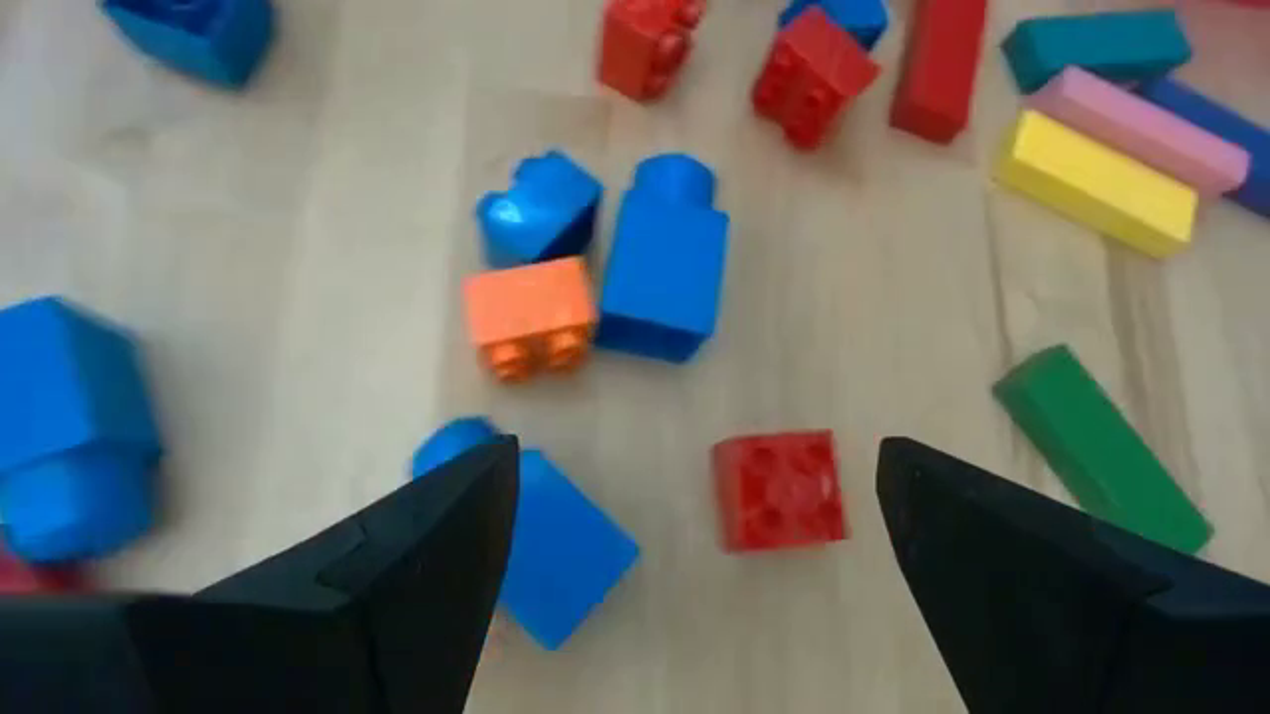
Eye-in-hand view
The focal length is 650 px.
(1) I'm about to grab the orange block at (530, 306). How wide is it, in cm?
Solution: ~3.3 cm
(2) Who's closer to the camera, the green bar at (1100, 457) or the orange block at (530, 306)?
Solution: the orange block
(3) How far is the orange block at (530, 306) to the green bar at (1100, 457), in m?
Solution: ~0.182 m
